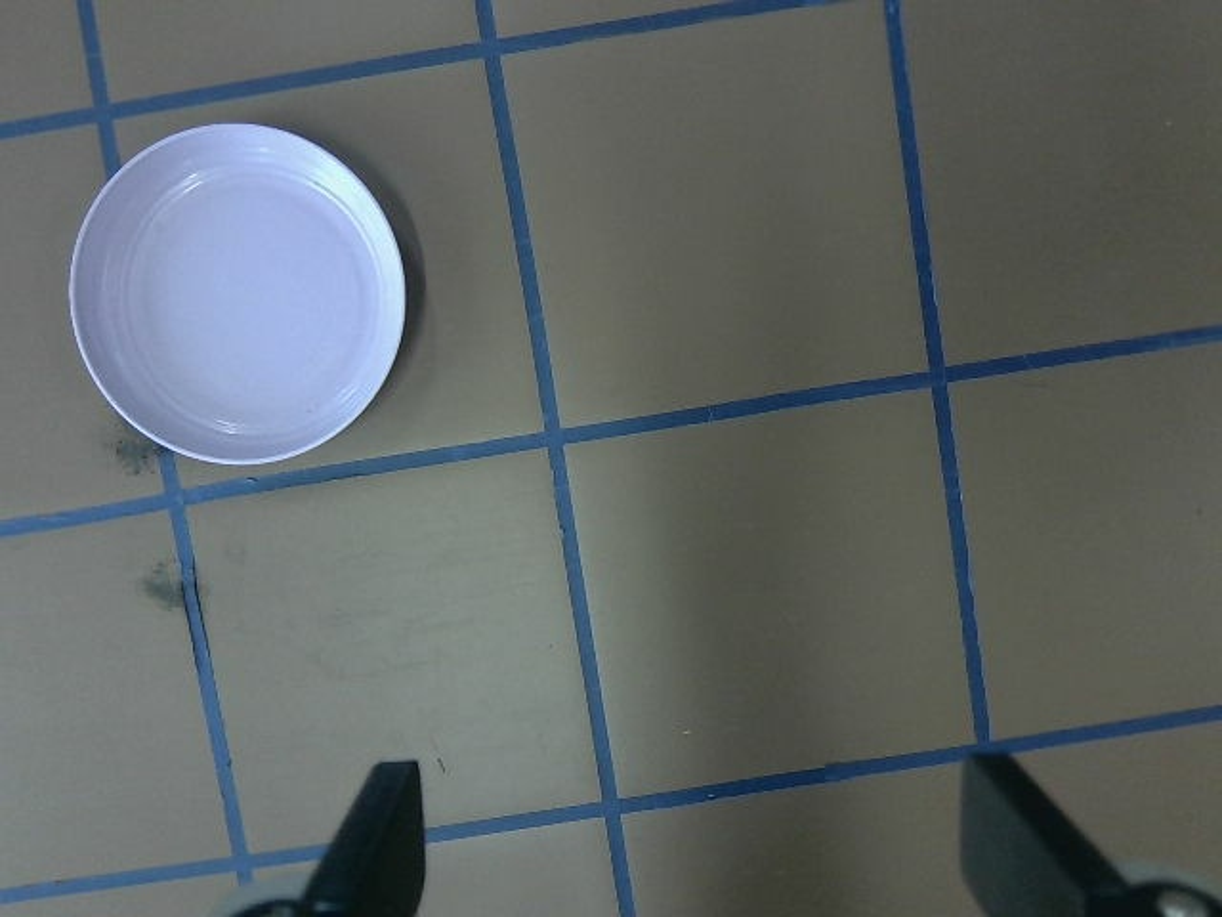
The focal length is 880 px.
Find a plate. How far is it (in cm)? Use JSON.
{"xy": [235, 285], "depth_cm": 54.0}
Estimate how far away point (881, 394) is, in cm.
54.6
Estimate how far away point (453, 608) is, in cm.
55.5
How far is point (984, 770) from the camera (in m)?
0.137
